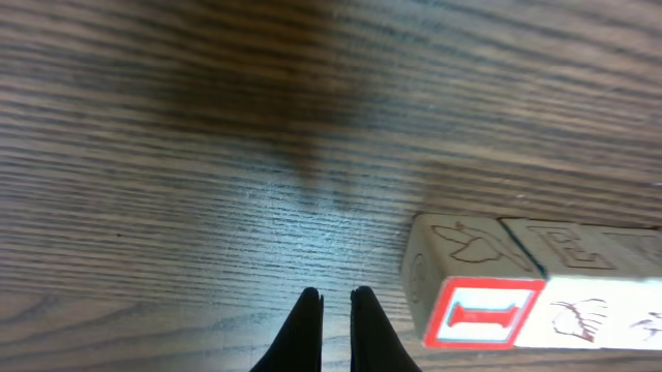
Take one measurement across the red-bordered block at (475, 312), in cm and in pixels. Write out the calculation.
Actual size: about 2.8 cm
Opposite edges: (433, 311), (527, 314)
Size in the image = sqrt((527 - 433)^2 + (314 - 311)^2) = 94 px
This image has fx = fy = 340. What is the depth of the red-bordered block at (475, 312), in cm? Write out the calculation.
Depth = focal length * actual size / size in the image = 340 * 2.8 / 94 = 10.1 cm
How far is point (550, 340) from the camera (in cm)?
10.3
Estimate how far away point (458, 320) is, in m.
0.097
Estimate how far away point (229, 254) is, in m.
0.120
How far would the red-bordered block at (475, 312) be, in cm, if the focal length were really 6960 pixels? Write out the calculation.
Depth = focal length * actual size / size in the image = 6960 * 2.8 / 94 = 207.3 cm
